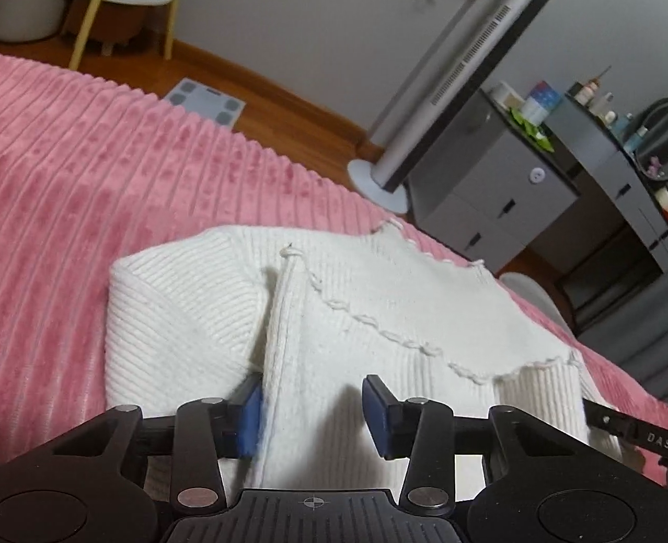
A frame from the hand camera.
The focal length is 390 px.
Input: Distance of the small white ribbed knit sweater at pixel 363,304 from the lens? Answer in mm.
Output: Around 186 millimetres
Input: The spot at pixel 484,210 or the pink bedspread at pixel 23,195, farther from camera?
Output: The spot at pixel 484,210
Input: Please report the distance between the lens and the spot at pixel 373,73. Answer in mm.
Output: Around 1383 millimetres
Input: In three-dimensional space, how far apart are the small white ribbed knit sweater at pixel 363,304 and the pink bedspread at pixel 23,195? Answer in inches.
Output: Around 6.9 inches
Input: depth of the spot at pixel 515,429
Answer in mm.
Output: Around 83 millimetres
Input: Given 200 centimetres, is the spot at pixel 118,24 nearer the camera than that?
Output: Yes
